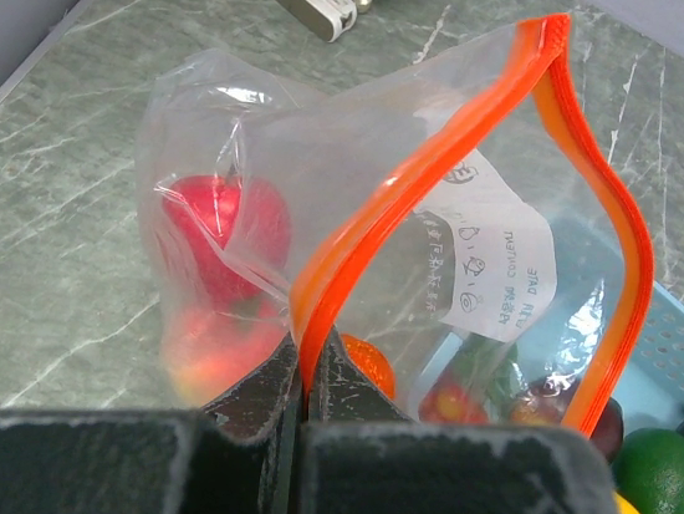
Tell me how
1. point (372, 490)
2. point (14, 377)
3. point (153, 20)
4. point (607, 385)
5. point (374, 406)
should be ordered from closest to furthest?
point (372, 490), point (374, 406), point (607, 385), point (14, 377), point (153, 20)

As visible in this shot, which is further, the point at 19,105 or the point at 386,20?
the point at 386,20

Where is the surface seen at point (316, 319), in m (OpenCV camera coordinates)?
(-0.006, 0.014, 0.113)

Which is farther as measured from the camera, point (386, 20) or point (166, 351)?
point (386, 20)

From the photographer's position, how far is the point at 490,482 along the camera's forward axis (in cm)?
3.1

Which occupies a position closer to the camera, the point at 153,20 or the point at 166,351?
the point at 166,351

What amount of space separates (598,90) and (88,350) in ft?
1.841

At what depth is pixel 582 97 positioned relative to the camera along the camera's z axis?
1.738 ft

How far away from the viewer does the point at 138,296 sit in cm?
35.6

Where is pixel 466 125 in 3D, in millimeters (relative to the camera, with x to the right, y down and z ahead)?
(28, -29, 109)

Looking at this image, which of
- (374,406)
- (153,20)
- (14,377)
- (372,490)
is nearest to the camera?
(372,490)

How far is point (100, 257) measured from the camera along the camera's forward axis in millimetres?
359

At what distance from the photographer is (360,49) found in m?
0.478

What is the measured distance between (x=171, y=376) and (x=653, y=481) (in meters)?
0.351

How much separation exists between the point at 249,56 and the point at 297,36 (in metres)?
0.054

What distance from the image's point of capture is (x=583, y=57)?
1.805ft

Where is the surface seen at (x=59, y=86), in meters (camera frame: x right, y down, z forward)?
(-0.229, -0.138, 0.393)

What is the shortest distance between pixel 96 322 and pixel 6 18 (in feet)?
0.857

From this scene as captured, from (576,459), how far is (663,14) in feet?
2.293

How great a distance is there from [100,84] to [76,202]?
0.107 meters

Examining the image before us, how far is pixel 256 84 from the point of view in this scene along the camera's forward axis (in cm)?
43.3

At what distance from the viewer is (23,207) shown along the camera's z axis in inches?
14.06

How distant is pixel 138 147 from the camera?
1.283ft
